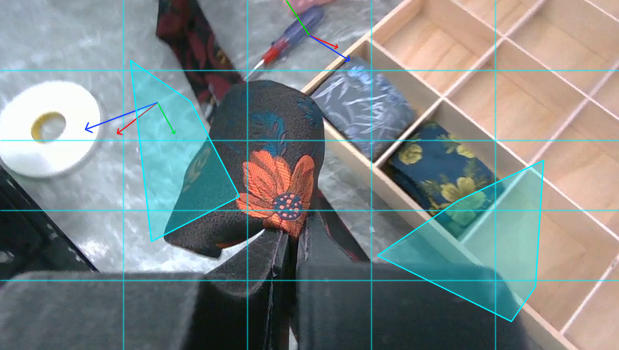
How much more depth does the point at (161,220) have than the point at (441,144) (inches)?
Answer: About 2.1 in.
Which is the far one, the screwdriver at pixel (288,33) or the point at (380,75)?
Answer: The screwdriver at pixel (288,33).
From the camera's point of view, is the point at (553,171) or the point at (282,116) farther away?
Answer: The point at (553,171).
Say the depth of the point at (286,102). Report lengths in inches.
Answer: About 5.3 in.
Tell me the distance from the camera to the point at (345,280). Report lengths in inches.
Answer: About 1.3 in.
